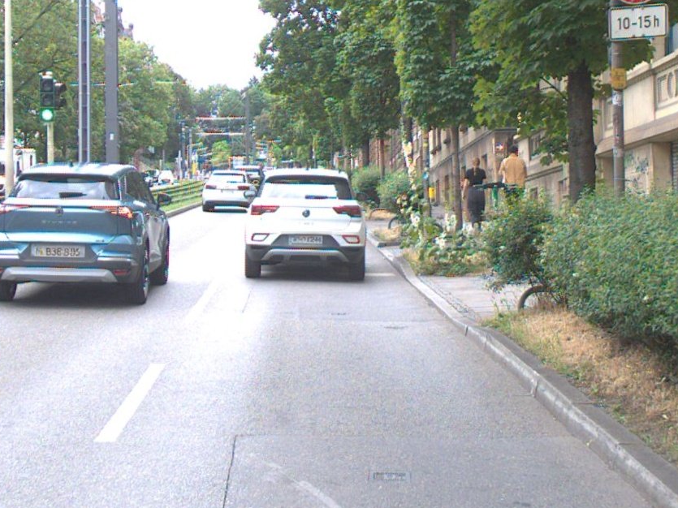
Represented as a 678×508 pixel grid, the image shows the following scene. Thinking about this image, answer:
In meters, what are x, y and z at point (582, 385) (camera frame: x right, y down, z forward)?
(1.60, 0.82, 8.68)

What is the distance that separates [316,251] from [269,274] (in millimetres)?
2059

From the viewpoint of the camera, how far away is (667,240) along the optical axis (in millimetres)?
6733

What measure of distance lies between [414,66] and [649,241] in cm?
1353

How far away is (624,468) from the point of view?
6.99 metres

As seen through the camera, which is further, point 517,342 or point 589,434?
point 517,342

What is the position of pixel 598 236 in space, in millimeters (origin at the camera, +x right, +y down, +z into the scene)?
(1702, -110, 8643)

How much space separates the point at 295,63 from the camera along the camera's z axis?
4589cm

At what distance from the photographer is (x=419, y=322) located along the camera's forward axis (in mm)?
13842

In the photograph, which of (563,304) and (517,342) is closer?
(517,342)

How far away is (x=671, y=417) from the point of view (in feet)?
24.1

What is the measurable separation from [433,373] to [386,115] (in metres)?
27.5

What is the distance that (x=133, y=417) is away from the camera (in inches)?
329

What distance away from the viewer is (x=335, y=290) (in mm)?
17313

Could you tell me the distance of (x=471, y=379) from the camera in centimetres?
989

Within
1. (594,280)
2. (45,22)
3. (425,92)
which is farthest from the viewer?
(45,22)

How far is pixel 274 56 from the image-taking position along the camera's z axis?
46.5 m

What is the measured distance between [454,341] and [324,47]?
106ft

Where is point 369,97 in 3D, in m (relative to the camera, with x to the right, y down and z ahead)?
(0.87, -4.27, 37.42)

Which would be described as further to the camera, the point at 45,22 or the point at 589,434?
the point at 45,22

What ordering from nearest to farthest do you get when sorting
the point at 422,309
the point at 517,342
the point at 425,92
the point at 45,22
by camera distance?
1. the point at 517,342
2. the point at 422,309
3. the point at 425,92
4. the point at 45,22

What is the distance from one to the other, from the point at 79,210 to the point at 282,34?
31850 mm

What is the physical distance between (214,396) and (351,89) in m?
34.7
